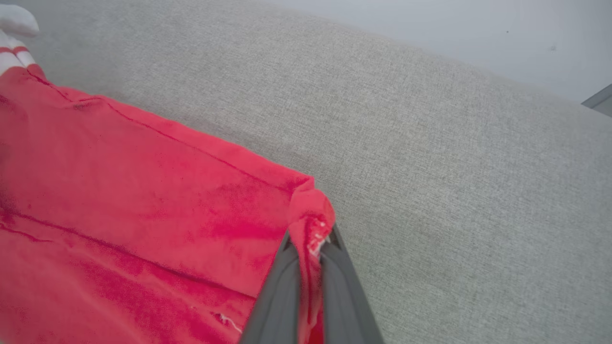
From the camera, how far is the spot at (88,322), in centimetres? 15.2cm
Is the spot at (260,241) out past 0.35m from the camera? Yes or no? no
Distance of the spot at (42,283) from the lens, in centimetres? 16.0cm
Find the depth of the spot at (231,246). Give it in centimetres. 16.6cm
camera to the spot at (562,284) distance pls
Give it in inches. 6.7in
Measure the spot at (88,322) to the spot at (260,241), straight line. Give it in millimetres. 128mm
